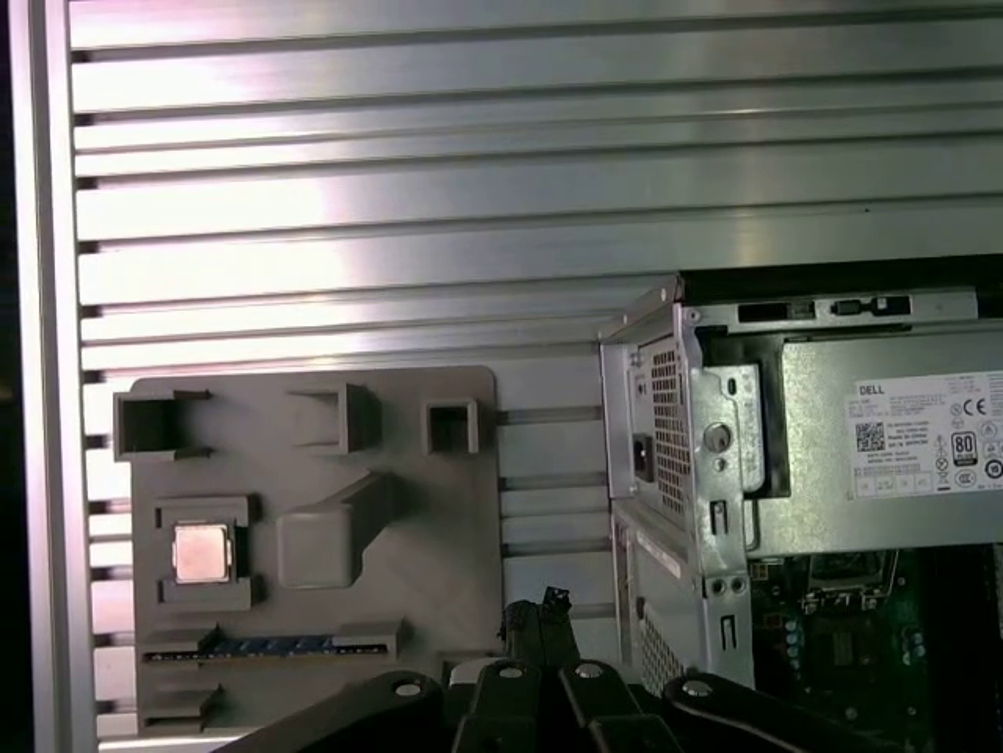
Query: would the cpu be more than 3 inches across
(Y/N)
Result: N
